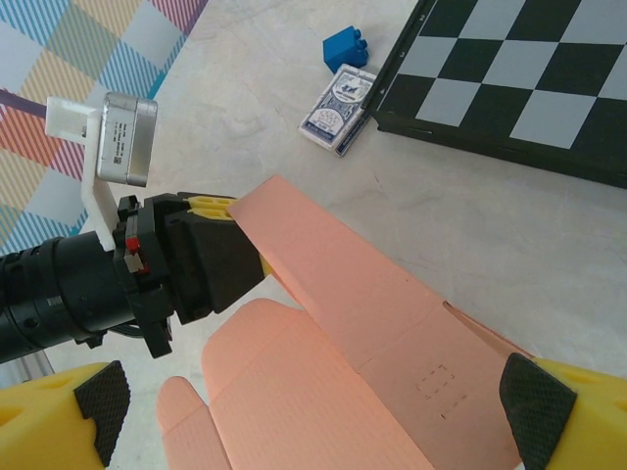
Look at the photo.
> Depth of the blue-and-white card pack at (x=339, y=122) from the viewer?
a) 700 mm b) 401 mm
b)
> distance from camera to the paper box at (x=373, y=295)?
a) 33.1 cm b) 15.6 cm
b)
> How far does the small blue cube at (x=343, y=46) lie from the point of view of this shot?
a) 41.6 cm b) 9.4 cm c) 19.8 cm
a)
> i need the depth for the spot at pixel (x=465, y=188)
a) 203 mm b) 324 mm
b)
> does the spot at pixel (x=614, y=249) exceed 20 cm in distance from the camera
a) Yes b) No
a)
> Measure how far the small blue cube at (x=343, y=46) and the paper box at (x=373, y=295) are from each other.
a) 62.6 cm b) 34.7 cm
b)
